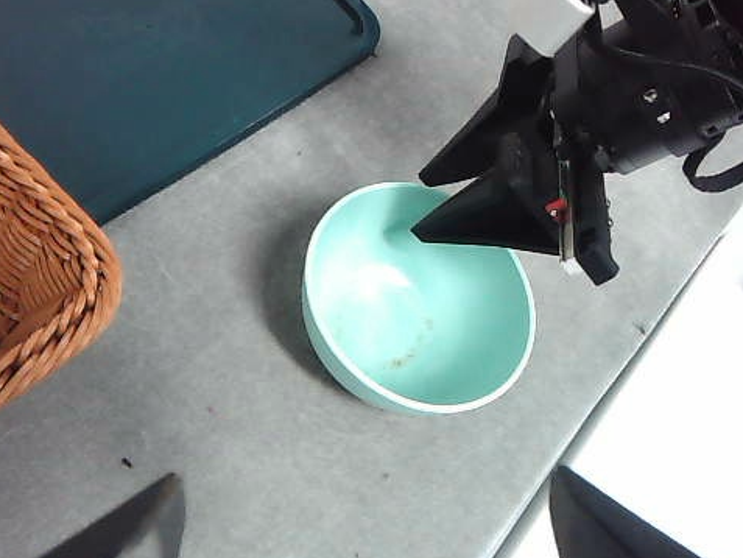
(1) can u tell if the bowl at (421, 312) is left or right of gripper
Solution: Right.
(2) In gripper-forward terms, how far away is the bowl at (421, 312) from the tips?
Solution: Around 270 mm.
(3) By how much should the gripper move forward to bring its tips level with the dark tray at (126, 55)?
Solution: Around 310 mm.
(4) The dark tray at (126, 55): does the gripper go up or down in its camera picture to point straight at it?
Solution: Up.
(5) With respect to the gripper, is the dark tray at (126, 55) located on the left or on the right?
Solution: Left.
